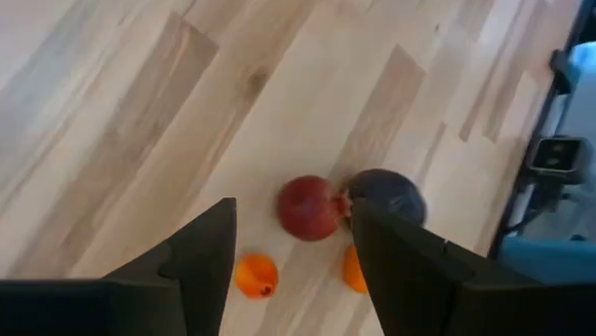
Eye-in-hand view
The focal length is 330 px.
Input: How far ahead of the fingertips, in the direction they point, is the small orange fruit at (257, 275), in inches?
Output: 3.5
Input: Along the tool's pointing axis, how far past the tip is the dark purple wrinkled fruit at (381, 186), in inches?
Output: 5.0
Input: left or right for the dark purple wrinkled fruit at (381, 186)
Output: right
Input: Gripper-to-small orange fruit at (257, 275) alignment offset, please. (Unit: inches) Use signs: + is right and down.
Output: (-0.7, +4.0)
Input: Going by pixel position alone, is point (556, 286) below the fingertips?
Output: yes
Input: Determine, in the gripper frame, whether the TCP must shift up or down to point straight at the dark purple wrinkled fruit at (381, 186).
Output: down
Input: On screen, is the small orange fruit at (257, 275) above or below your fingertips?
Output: below
